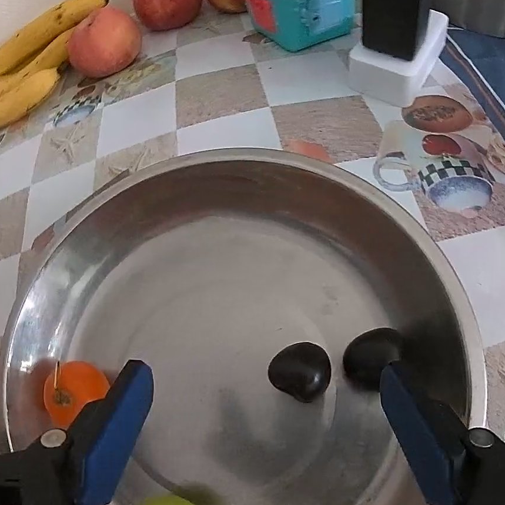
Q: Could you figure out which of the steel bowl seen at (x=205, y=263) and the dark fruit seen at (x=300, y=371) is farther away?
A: The steel bowl lies farther out.
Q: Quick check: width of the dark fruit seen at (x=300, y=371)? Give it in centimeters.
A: About 2.6 cm.
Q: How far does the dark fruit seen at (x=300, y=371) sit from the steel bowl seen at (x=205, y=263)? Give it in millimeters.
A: Estimated: 81 mm.
